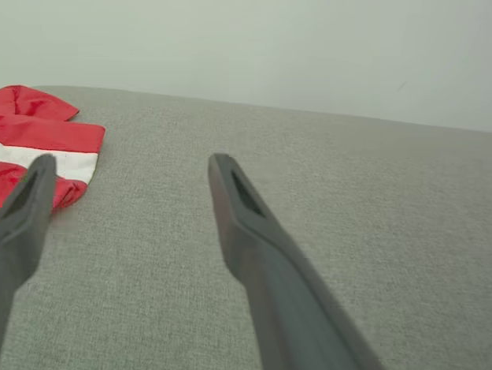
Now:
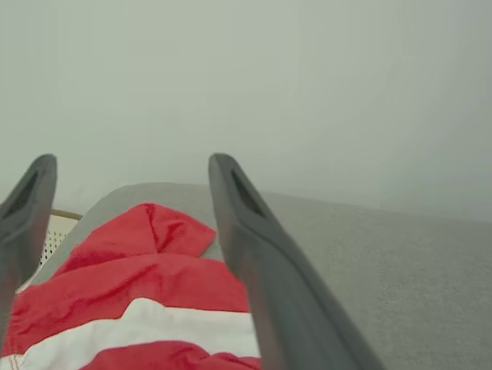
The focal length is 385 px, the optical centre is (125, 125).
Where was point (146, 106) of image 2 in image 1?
[38, 19]
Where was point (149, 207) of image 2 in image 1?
[15, 88]
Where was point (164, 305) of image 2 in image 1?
[4, 144]
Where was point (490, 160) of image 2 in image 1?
[334, 68]
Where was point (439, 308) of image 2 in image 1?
[246, 152]
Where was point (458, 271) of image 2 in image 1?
[272, 131]
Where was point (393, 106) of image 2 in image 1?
[256, 18]
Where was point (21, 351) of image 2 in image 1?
out of view
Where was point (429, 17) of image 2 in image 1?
out of view
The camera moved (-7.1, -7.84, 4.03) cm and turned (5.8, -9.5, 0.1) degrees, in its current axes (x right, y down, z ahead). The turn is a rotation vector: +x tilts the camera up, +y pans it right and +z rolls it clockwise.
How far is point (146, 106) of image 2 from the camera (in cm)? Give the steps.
Same point in image 1: (38, 19)
Lens distortion: small
Without the rotation = (38, 19) rotated by (-5.8, 9.5, -0.1) degrees = (104, 62)
Disparity in y = 62 - 106 = -44 px
Pixels from centre = 62 - 125 = -63 px
Depth = (focal length * move down - pixels from centre * move ahead) / disparity = (385 * (-7.84) - (-63) * 4.03) / (-44) = (-3018.4 - (-253.89)) / (-44) = -2764.51 / (-44) = 62.8 cm
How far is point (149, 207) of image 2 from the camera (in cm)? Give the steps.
Same point in image 1: (15, 88)
Lens distortion: small
Without the rotation = (15, 88) rotated by (-5.8, 9.5, -0.1) degrees = (82, 128)
Disparity in y = 128 - 207 = -79 px
Pixels from centre = 128 - 125 = 3 px
Depth = (focal length * move down - pixels from centre * move ahead) / disparity = (385 * (-7.84) - 3 * 4.03) / (-79) = (-3018.4 - 12.09) / (-79) = -3030.49 / (-79) = 38.4 cm
